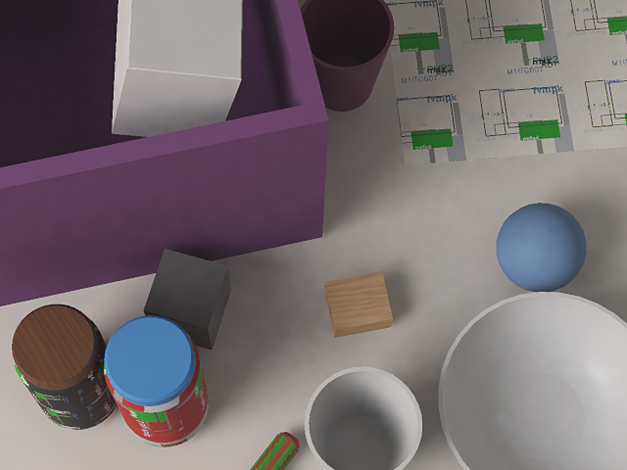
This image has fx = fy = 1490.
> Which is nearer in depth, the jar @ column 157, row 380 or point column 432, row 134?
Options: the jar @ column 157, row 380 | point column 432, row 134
the jar @ column 157, row 380
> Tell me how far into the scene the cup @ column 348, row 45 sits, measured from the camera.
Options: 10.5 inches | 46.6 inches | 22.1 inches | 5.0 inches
46.6 inches
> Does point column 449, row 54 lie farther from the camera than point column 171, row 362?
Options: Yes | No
Yes
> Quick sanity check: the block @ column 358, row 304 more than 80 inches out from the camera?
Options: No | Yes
No
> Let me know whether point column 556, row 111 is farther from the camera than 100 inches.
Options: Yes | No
No
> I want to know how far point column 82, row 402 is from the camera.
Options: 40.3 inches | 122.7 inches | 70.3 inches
40.3 inches
